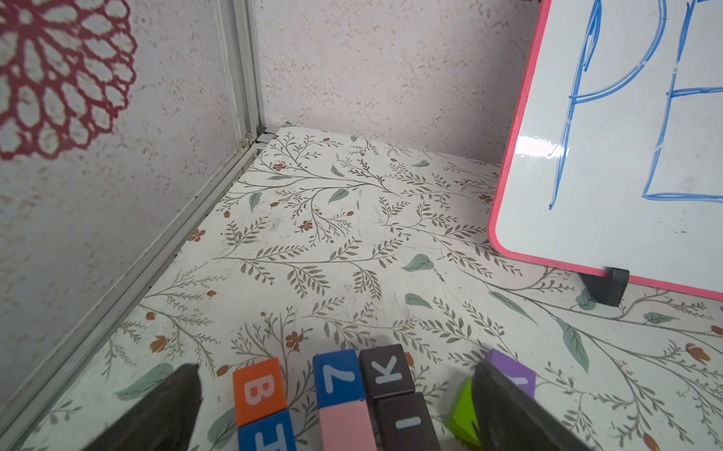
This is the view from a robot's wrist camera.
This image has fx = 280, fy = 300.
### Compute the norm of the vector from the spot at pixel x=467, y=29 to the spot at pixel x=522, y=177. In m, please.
about 0.212m

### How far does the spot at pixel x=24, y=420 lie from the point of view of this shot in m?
about 0.166m

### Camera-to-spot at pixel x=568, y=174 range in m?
about 0.255m

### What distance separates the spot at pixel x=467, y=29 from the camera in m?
about 0.355m

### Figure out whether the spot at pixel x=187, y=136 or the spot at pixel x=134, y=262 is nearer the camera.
the spot at pixel x=134, y=262

